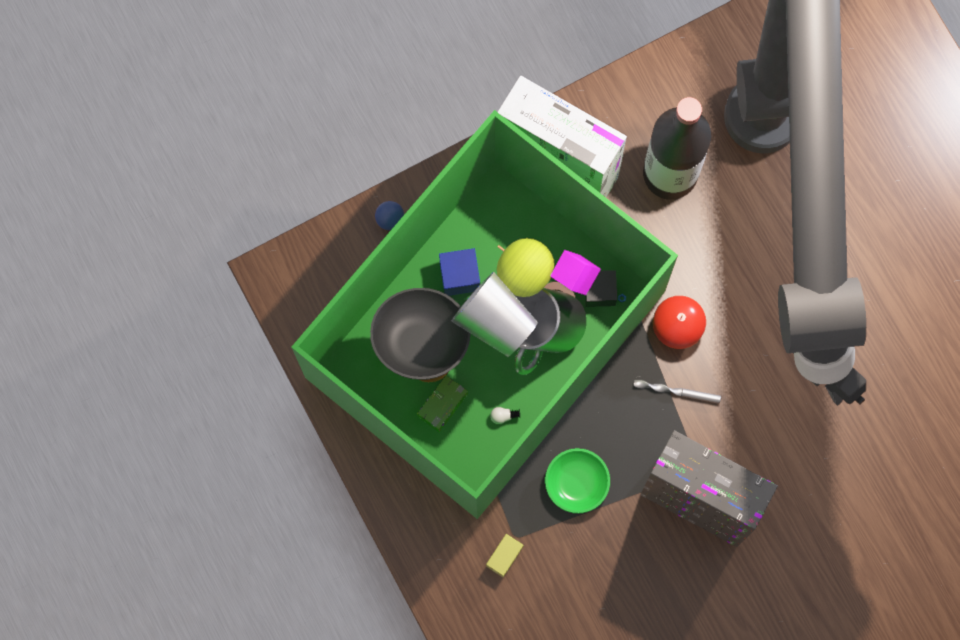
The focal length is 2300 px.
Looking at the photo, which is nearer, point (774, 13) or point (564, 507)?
point (774, 13)

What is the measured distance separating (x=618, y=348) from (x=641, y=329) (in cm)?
4.1

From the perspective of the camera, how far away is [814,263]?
2617mm

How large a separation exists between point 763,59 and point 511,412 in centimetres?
57.2

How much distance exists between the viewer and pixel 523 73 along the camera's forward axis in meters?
3.900

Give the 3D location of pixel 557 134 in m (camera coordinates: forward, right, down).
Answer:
(2.941, 0.099, -0.238)

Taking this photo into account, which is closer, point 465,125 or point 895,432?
point 895,432

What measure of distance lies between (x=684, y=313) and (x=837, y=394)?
33.4cm

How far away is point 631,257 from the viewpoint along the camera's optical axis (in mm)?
3053

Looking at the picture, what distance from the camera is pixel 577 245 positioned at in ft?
10.238

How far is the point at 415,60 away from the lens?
12.813ft

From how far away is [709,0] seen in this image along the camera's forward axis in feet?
12.876

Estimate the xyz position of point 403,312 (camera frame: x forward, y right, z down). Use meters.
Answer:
(2.989, -0.100, -0.010)

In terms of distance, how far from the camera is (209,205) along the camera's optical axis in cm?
385.6

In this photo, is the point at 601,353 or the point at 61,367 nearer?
the point at 601,353

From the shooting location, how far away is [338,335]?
304.8 cm

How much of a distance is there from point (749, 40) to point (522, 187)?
1.244ft
